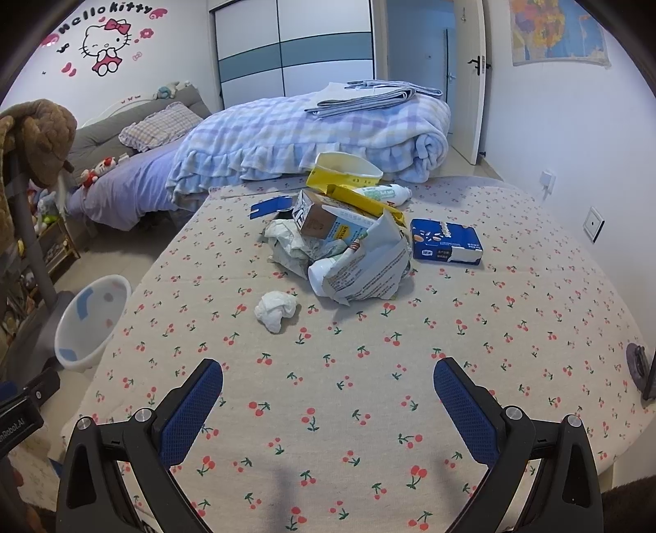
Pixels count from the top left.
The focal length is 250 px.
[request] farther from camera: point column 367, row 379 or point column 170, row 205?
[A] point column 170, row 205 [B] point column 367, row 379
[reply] A
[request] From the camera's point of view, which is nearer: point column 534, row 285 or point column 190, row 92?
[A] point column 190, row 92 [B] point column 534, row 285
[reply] B
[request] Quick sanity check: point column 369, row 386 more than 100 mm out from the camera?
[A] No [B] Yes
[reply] B
